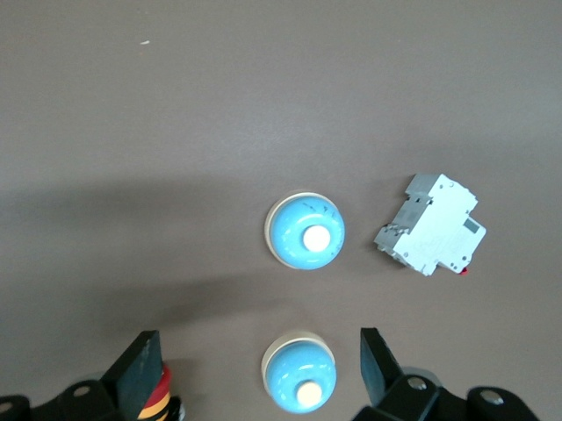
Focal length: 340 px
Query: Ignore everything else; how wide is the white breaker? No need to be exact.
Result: approximately 3 in
